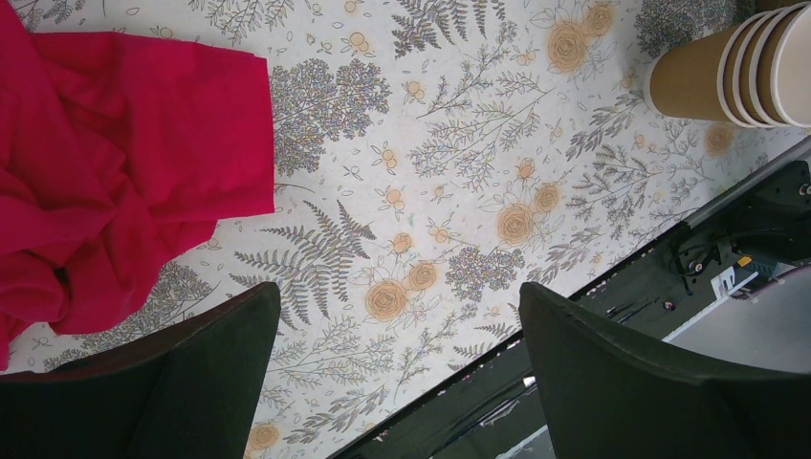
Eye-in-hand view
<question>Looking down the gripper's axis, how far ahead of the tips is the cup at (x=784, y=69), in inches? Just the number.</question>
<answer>7.6</answer>
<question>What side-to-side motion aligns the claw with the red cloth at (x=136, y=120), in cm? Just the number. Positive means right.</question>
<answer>-18.7</answer>
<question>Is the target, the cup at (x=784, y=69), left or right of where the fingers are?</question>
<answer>right</answer>
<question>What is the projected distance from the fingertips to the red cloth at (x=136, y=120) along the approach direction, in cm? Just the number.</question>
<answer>16.1</answer>
